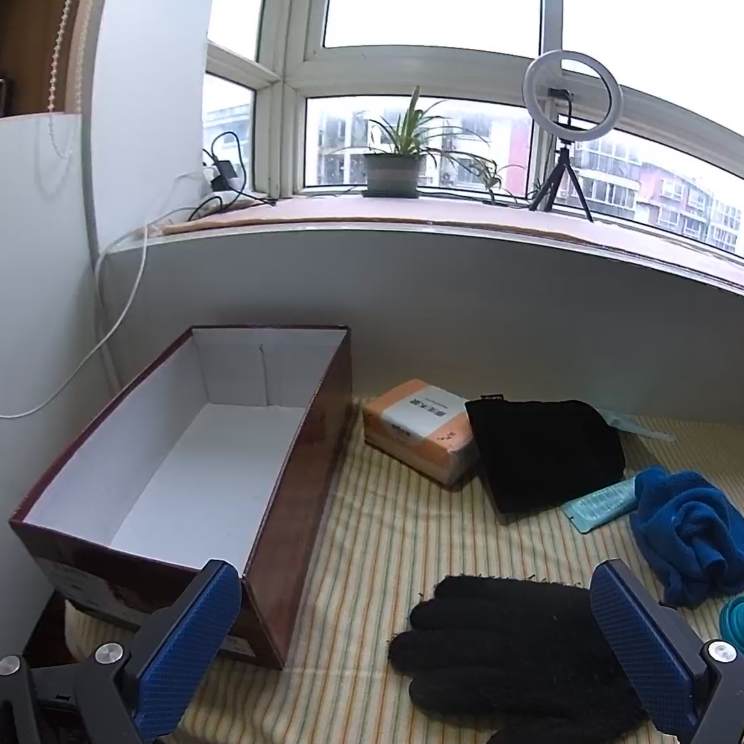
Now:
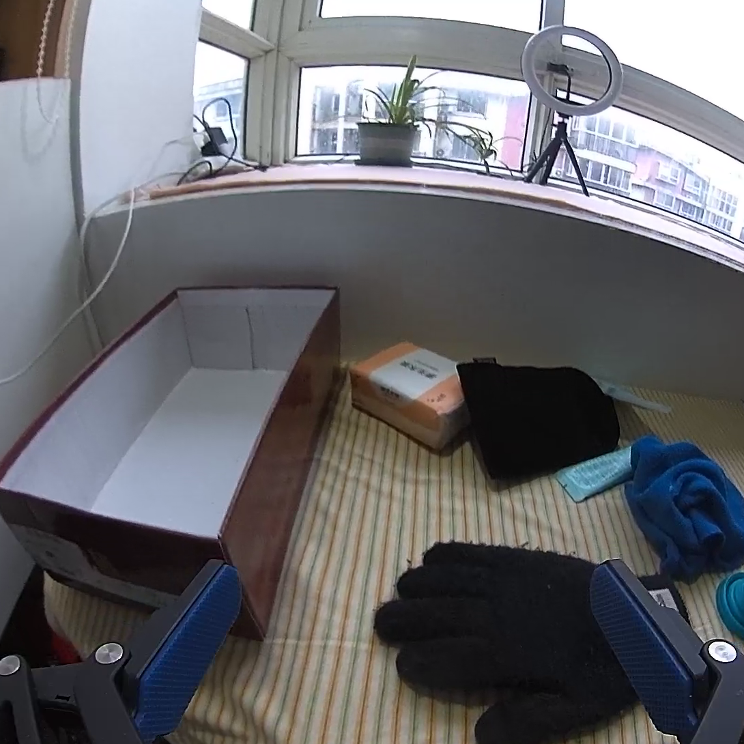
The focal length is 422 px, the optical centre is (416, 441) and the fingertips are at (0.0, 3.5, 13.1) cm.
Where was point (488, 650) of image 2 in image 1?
[496, 677]
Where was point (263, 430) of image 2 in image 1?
[284, 467]
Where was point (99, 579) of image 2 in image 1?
[125, 611]
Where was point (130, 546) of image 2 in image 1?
[156, 583]
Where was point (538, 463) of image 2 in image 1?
[546, 495]
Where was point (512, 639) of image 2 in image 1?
[519, 667]
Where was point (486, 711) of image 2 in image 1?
[494, 735]
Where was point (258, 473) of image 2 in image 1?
[279, 510]
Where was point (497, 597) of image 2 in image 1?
[505, 628]
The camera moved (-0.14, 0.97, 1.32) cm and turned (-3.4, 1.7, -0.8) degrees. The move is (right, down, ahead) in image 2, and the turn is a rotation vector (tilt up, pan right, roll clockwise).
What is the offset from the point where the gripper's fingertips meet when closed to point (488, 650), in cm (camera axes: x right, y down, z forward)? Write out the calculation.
Match in image 1: (496, 677)
Lens distortion: too large to triangulate
Estimated depth ≈ 19.8 cm
Right of the camera ≈ 3.7 cm
Down from the camera ≈ 10.8 cm
From the fingertips = (right, down, depth) − fingertips = (3.7, 10.8, 19.8) − (0.0, 3.5, 13.1) = (3.7, 7.3, 6.7) cm
Would the fingertips close on that exact spot? no
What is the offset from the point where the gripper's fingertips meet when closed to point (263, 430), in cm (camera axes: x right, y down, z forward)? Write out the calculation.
Match in image 1: (284, 467)
Lens distortion: too large to triangulate
Estimated depth ≈ 21.0 cm
Right of the camera ≈ -8.0 cm
Down from the camera ≈ -0.6 cm
From the fingertips = (right, down, depth) − fingertips = (-8.0, -0.6, 21.0) − (0.0, 3.5, 13.1) = (-8.0, -4.1, 7.9) cm
Would the fingertips close on that exact spot? no
